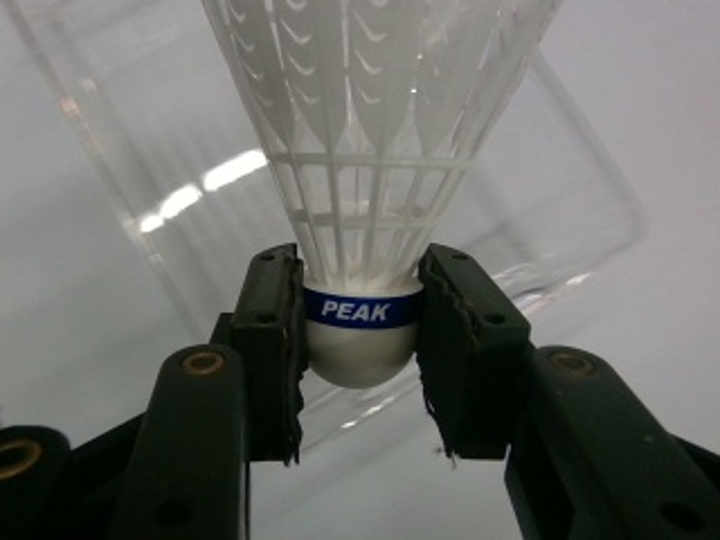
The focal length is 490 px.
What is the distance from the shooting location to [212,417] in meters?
0.060

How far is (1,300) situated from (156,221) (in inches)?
3.32

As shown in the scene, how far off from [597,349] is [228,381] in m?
0.235

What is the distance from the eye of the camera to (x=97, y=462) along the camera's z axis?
62 mm

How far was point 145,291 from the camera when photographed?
23.1cm

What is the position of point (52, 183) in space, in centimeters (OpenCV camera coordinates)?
(-15.5, -4.4, 23.1)

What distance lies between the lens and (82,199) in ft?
0.760

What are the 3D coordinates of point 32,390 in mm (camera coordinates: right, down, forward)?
(-157, 58, 219)

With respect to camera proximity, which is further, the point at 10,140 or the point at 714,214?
the point at 714,214

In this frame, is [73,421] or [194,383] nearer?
[194,383]

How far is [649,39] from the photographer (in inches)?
11.14

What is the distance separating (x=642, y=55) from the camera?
28.1cm

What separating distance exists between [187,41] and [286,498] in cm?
23.5

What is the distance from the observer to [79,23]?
0.242 m

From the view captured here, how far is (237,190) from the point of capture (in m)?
0.242

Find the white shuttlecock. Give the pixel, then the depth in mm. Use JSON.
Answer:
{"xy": [365, 327], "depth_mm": 89}

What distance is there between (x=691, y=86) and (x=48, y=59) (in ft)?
1.130

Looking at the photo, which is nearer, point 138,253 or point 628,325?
point 138,253
